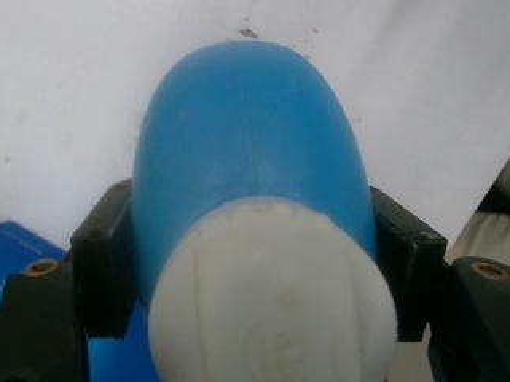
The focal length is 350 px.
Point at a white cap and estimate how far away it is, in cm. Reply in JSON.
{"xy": [271, 311], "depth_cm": 5.4}
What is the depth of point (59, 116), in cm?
33.3
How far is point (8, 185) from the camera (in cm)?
35.2
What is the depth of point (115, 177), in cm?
33.2
